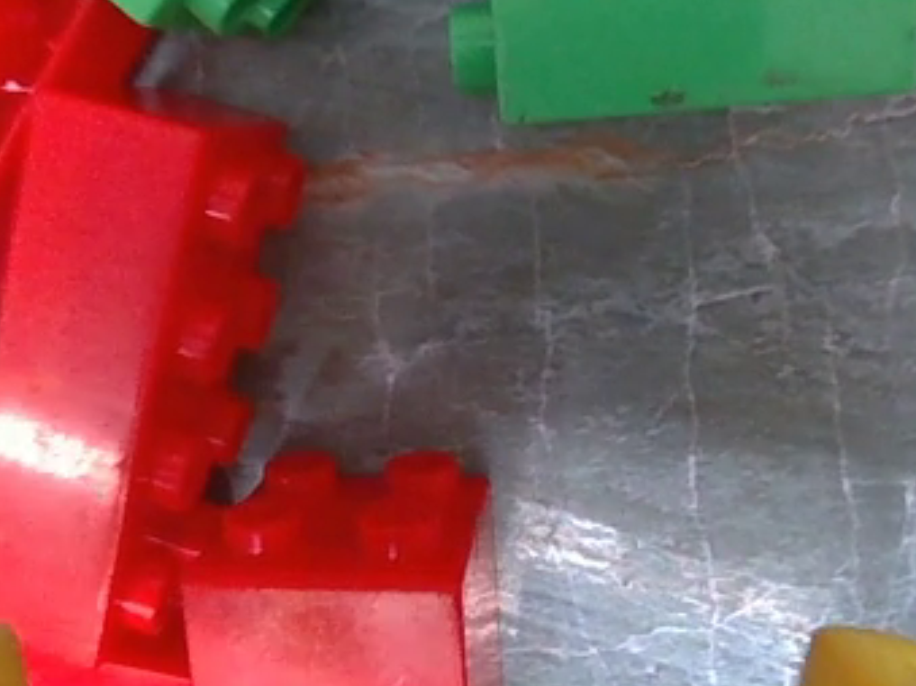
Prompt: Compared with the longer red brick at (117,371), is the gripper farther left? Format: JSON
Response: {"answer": false}

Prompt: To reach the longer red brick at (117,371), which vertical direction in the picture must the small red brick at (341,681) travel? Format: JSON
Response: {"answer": "up"}

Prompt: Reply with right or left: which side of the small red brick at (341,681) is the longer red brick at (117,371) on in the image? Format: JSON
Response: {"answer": "left"}

